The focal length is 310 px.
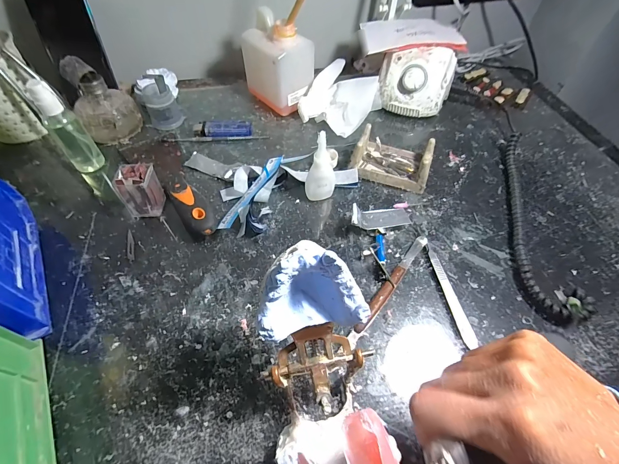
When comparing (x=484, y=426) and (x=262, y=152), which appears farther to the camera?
(x=262, y=152)

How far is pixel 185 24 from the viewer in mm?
527

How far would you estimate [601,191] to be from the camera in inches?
15.30

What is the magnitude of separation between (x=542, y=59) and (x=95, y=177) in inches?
30.77

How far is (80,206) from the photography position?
363 mm

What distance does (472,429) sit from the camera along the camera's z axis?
0.128 metres

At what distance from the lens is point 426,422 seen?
138 mm

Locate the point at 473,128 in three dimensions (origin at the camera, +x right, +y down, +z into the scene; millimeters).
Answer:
(247, -156, 462)

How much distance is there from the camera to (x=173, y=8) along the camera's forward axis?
0.508 m

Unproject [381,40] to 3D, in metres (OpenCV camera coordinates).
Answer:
(0.106, -0.284, 0.454)

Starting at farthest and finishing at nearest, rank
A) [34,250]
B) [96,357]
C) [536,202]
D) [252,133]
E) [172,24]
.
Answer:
[172,24]
[252,133]
[536,202]
[34,250]
[96,357]

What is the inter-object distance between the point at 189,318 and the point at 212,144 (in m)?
0.253

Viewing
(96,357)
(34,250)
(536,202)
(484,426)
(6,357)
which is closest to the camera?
(484,426)

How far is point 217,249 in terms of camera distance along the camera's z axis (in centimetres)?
33.1

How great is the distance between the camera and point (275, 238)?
0.340m

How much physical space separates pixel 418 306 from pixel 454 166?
8.55 inches

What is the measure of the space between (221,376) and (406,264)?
20.4 centimetres

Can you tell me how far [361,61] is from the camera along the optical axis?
0.558 meters

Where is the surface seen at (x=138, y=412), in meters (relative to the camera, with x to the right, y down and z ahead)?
(-0.135, 0.142, 0.242)

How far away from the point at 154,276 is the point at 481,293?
329mm

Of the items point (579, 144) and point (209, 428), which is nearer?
point (209, 428)

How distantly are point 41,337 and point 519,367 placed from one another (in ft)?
1.160

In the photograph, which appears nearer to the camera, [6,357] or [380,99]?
[6,357]
